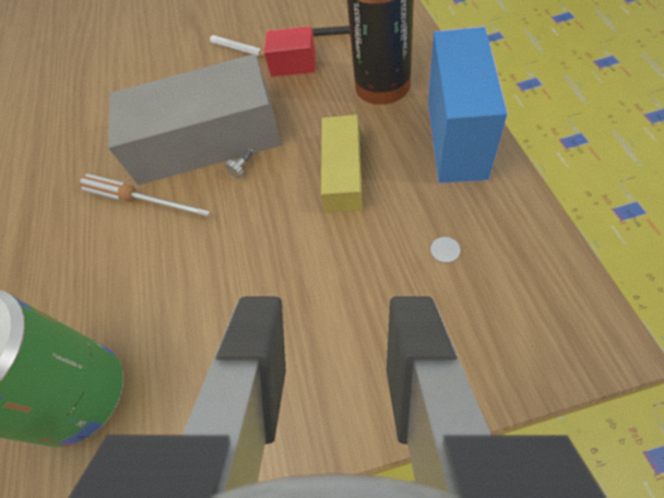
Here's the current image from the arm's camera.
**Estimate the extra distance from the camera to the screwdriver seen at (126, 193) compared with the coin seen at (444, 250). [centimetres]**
5.6 centimetres.

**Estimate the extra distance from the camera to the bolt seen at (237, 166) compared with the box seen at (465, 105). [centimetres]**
7.8 centimetres.

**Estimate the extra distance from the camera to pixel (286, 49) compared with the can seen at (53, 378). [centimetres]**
19.7 centimetres.

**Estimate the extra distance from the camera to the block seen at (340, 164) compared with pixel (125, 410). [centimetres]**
5.5 centimetres.

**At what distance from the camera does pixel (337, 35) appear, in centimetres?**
50.4 centimetres.

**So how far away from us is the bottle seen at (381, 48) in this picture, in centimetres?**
38.4 centimetres.

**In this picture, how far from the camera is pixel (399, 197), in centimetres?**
37.9 centimetres.

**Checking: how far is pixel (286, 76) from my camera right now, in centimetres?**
47.9 centimetres.

